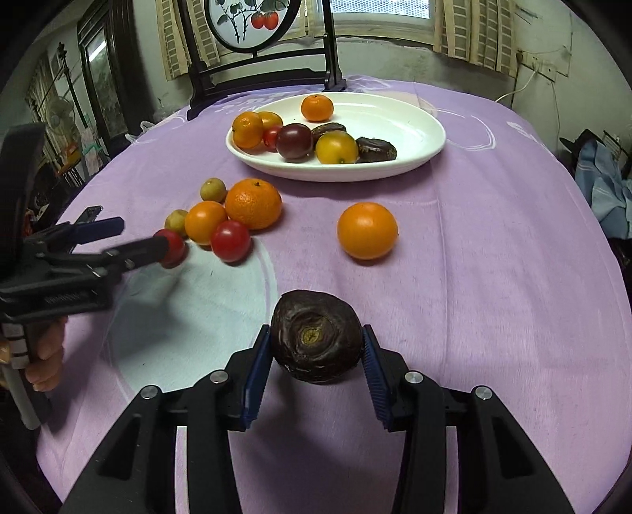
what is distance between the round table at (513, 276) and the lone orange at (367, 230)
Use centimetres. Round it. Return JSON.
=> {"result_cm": 12}
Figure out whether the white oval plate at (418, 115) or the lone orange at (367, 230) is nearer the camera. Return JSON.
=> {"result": "lone orange"}
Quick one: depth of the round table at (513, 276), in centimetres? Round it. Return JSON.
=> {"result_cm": 14}
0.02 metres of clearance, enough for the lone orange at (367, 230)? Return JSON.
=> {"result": false}
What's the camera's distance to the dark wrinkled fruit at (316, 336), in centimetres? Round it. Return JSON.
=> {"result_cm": 11}
